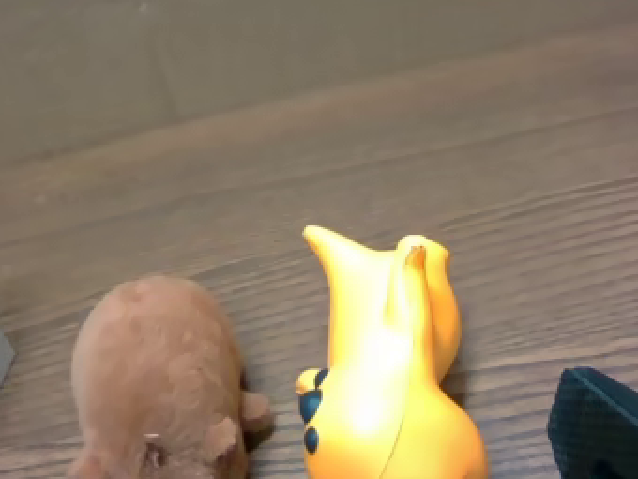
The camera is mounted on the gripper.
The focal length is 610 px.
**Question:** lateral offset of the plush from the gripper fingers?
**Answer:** Left: 3.4 cm.

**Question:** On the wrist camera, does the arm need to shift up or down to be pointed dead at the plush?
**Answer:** Down.

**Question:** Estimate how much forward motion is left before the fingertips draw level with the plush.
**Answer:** 10.3 cm.

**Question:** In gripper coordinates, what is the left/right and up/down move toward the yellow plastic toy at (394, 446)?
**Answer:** Right: 4.8 cm; down: 9.7 cm.

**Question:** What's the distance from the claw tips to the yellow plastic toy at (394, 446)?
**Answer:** 13.4 cm.

